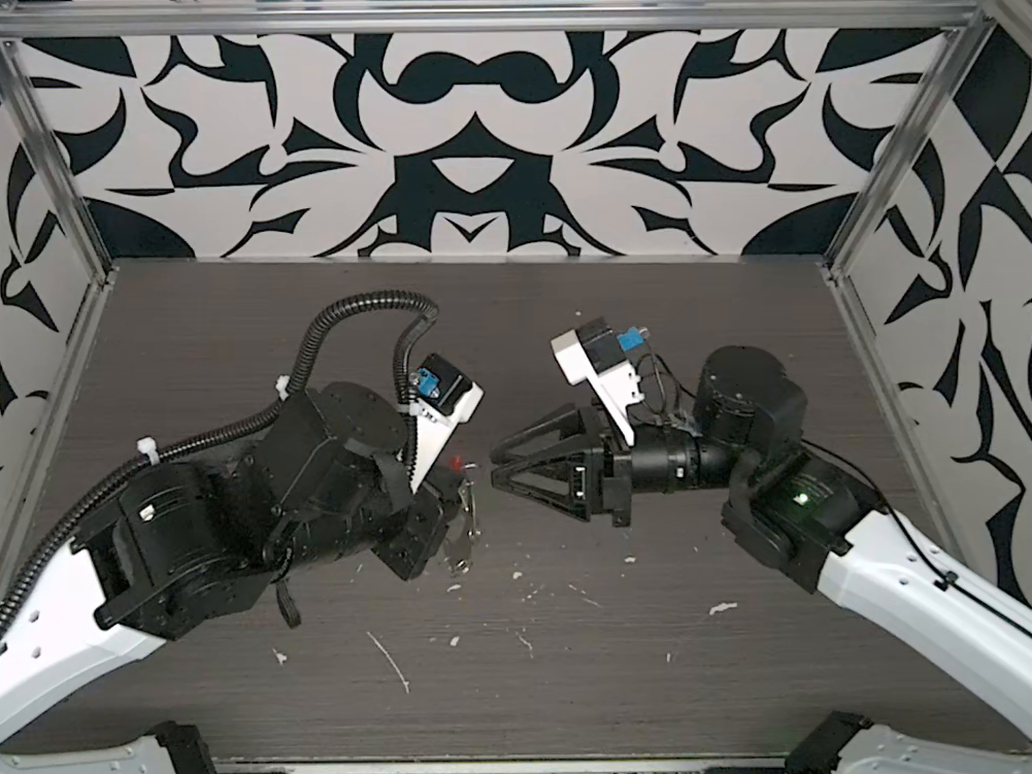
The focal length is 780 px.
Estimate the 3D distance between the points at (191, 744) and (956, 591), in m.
0.602
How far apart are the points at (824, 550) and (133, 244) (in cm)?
108.4
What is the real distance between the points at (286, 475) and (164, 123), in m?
0.816
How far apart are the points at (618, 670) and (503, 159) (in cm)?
69.4
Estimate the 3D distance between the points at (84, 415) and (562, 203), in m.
0.761
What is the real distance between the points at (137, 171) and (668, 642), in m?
0.950
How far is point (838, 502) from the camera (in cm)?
54.2
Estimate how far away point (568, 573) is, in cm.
90.7
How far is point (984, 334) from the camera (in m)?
0.947
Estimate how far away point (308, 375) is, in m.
0.432
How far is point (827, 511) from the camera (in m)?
0.537
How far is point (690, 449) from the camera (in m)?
0.587
